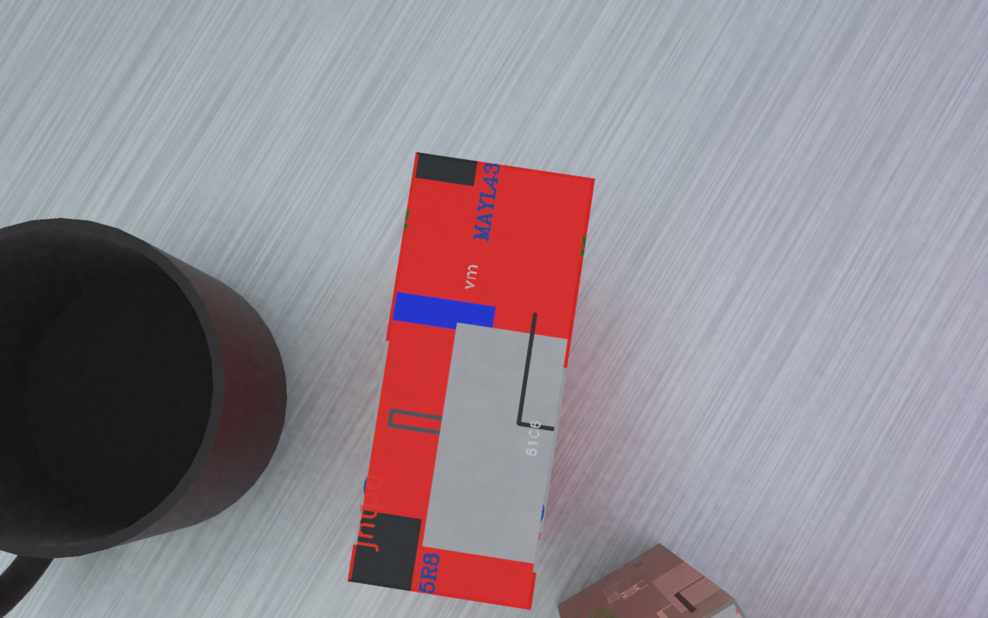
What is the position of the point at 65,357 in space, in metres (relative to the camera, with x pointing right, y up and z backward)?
(-0.142, -0.016, -0.485)

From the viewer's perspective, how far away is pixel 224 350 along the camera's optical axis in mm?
388

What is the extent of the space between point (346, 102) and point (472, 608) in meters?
0.174

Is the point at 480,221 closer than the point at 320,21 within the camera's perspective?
Yes

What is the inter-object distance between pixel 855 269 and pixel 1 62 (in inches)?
11.68

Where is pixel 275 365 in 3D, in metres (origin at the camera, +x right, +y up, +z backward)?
(-0.070, -0.018, -0.470)

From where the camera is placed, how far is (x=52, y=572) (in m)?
0.483

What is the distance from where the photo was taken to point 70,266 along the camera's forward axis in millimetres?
446

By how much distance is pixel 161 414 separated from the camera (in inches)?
19.00

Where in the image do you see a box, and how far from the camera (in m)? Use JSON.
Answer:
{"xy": [472, 381], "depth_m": 0.307}

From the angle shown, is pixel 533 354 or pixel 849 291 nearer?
pixel 533 354

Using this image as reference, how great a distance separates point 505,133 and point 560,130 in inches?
0.73

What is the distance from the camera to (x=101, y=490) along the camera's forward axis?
481mm

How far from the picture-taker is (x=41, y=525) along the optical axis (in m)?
0.419

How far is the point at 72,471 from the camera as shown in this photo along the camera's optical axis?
481 mm

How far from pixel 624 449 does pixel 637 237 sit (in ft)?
0.232

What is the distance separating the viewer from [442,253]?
0.309 m
